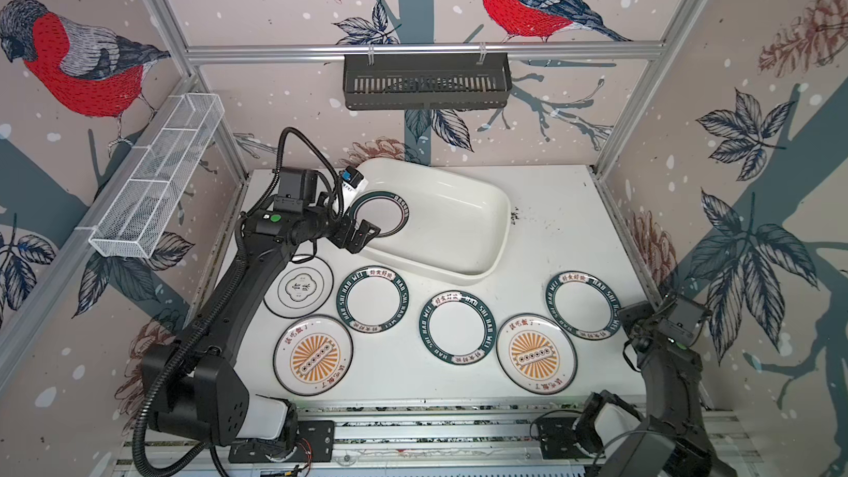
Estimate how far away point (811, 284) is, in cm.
60.6
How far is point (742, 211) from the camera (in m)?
0.728
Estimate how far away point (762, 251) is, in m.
0.691
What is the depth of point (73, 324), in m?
0.655
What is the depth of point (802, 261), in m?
0.620
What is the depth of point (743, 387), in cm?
74.4
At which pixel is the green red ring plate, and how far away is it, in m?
(399, 200), 1.130 m
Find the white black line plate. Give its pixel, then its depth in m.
(300, 289), 0.964 m
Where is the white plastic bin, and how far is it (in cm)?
(458, 231), 106.6 cm
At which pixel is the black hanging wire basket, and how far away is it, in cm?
(370, 78), 96.2 cm
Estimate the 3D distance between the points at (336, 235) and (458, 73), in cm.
54.6
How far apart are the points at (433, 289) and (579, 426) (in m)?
0.407
